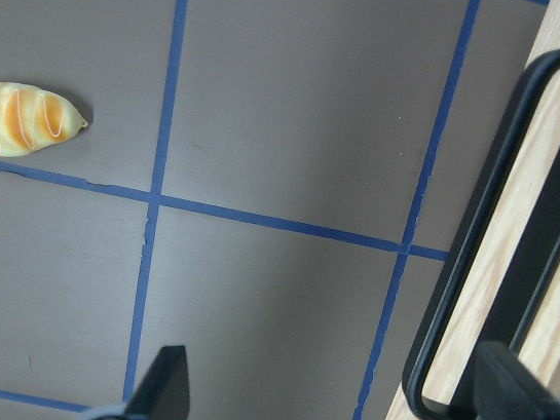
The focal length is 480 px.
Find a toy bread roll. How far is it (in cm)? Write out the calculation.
Pixel: (8, 119)
Opposite edges: (23, 84), (23, 154)
Apparent size = 154 - 84 = 70 px
Actual size: about 5.8 cm
Depth = focal length * actual size / apparent size = 480 * 5.8 / 70 = 39.8 cm
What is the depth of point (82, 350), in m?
0.489
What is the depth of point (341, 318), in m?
0.478
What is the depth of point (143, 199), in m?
0.449
